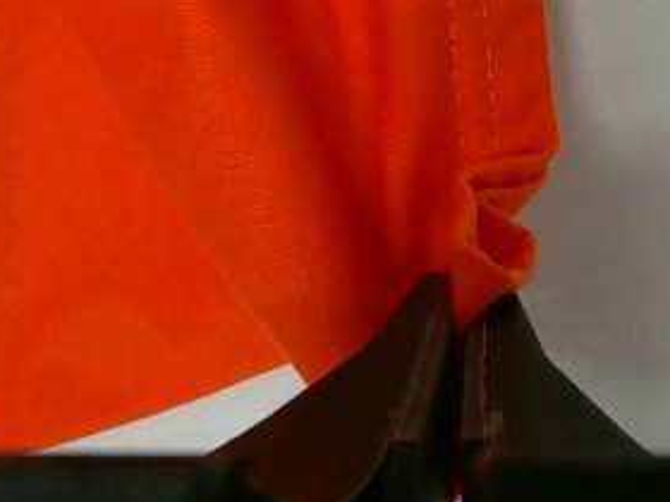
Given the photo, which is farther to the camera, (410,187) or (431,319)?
(410,187)

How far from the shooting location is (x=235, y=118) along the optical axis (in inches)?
6.84

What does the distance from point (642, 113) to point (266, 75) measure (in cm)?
7.1

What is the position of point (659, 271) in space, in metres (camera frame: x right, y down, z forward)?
(0.067, 0.004, 0.186)

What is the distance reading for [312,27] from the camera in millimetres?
170

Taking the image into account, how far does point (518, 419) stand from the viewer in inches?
3.52

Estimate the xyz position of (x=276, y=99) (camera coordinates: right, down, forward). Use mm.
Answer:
(-10, -27, 172)

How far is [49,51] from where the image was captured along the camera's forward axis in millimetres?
189

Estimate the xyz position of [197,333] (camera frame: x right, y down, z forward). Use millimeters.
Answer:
(-28, 17, 205)

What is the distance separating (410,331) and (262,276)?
0.232ft

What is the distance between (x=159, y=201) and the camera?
0.20 m

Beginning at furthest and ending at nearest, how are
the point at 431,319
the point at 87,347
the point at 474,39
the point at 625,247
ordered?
the point at 87,347
the point at 625,247
the point at 474,39
the point at 431,319

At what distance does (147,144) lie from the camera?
0.620 ft

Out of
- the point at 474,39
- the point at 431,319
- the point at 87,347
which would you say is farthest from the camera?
the point at 87,347

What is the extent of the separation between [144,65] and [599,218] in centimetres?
9.2

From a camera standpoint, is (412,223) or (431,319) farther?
(412,223)

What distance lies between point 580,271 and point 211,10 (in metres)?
0.09

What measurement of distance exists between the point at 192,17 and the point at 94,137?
37mm

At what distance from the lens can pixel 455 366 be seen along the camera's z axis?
0.12 metres

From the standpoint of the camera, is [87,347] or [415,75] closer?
[415,75]

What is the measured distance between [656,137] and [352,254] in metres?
0.06

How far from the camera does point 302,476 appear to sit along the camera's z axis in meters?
0.08

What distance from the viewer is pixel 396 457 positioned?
8.2 centimetres
